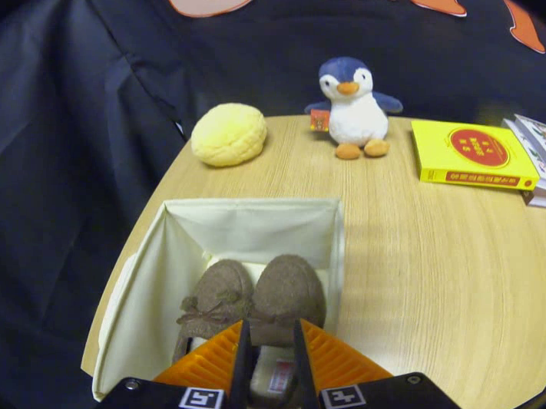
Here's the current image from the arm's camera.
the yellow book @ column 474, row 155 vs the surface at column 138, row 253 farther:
yellow book @ column 474, row 155
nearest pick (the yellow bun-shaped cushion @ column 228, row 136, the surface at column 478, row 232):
surface at column 478, row 232
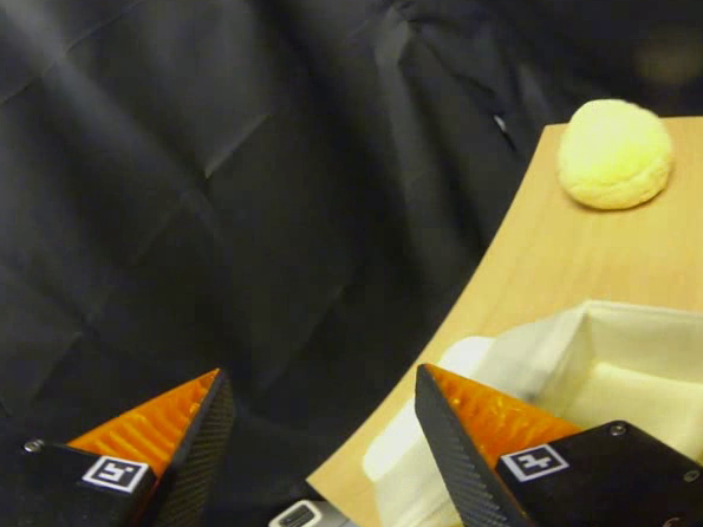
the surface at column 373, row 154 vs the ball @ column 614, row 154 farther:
surface at column 373, row 154
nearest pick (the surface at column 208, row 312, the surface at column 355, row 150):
surface at column 208, row 312
